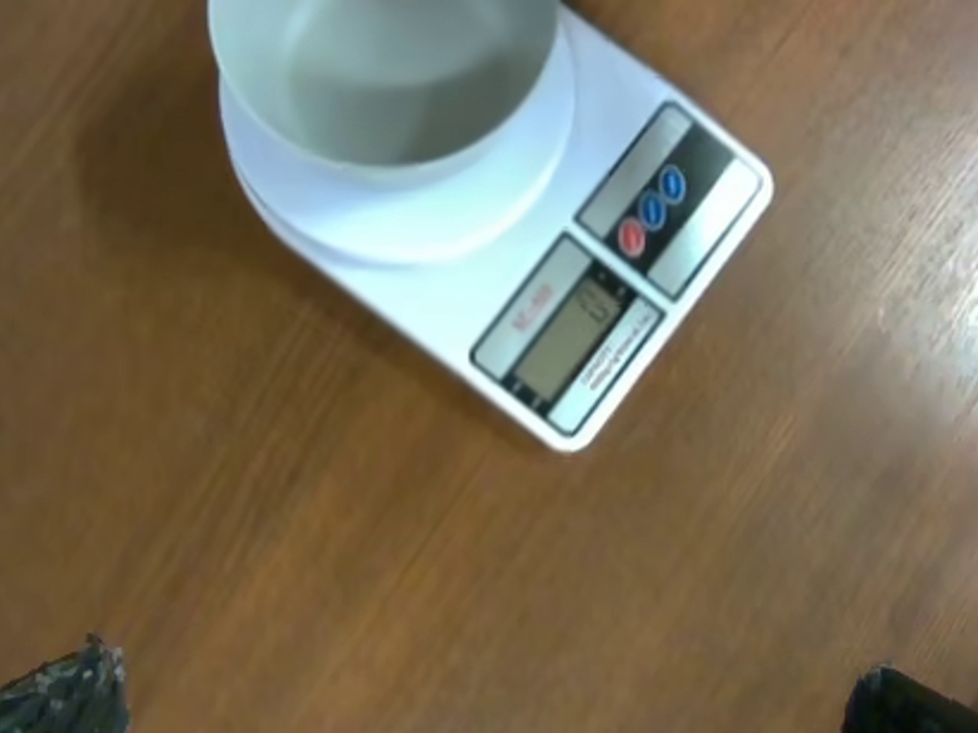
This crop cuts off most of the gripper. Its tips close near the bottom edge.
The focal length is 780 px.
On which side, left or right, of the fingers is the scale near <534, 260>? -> right
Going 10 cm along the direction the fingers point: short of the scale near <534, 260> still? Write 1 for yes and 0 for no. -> 1
